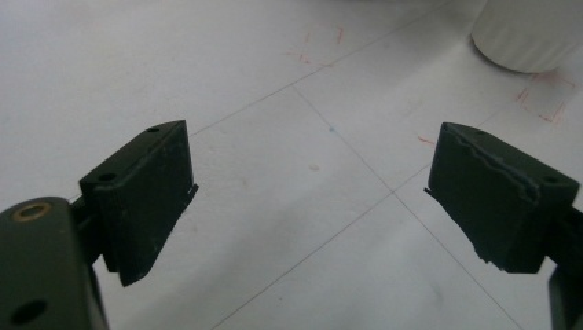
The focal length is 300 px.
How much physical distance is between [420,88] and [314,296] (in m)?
0.145

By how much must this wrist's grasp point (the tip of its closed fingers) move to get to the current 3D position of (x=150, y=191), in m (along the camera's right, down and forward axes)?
(-0.041, 0.011, -0.032)

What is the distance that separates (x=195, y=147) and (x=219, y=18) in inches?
4.52

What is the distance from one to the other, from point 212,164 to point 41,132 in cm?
10.0

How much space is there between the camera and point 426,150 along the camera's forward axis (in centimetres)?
17.1

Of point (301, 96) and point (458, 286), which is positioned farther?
point (301, 96)

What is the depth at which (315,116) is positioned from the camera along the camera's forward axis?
0.591ft

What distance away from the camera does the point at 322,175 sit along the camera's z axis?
0.528 ft

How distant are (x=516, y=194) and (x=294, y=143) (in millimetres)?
116

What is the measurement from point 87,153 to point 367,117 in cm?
16.0

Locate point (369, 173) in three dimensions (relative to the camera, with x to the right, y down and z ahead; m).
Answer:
(0.042, 0.005, 0.162)

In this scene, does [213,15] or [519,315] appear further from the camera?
[213,15]

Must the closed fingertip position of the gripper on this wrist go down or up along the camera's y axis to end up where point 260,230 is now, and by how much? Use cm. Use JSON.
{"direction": "down", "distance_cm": 3.6}

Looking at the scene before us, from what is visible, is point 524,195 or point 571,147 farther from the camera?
point 571,147

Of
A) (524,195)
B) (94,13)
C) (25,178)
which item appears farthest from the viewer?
(94,13)

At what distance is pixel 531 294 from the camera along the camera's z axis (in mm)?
134

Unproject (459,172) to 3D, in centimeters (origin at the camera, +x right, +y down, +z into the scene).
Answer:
(4.7, 0.2, 8.4)

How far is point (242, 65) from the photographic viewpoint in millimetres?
199

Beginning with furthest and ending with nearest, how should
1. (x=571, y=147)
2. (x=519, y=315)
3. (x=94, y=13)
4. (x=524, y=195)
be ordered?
(x=94, y=13)
(x=571, y=147)
(x=519, y=315)
(x=524, y=195)

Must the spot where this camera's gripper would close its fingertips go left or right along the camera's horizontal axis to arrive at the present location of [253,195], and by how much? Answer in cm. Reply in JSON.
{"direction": "left", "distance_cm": 2.4}

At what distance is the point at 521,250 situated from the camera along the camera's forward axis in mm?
68

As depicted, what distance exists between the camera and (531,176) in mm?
64

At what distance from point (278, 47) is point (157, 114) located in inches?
3.68

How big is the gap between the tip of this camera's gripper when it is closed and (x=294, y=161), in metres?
0.057

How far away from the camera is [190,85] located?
0.189 metres

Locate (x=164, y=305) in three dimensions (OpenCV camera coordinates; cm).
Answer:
(-5.4, 6.0, 12.7)

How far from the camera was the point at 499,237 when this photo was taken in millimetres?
72
